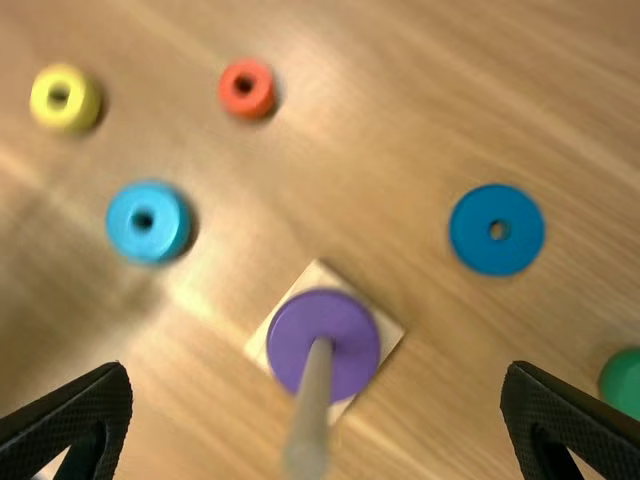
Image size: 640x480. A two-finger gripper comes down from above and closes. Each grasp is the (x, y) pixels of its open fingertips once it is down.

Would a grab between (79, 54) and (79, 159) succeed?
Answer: Yes

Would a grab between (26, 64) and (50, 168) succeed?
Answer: No

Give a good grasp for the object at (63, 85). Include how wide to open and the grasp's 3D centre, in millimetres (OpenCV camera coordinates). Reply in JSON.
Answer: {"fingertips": [[52, 140], [96, 69]], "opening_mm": 67, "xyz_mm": [-191, -110, 307]}

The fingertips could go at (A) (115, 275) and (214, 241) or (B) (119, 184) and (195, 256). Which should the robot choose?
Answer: B

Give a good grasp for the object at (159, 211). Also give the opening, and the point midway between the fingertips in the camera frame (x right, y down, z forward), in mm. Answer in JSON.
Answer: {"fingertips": [[143, 276], [165, 173]], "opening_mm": 81, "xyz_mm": [-123, -13, 300]}

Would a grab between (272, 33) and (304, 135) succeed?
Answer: No

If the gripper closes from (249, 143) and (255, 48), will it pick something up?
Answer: Yes

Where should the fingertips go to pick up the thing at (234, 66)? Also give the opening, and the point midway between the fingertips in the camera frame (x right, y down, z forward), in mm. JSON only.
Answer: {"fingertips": [[214, 113], [286, 78]], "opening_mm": 62, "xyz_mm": [-49, -114, 301]}

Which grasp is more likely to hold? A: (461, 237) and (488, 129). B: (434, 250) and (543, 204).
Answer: B

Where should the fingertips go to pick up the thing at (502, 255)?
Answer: [[479, 173], [501, 288]]

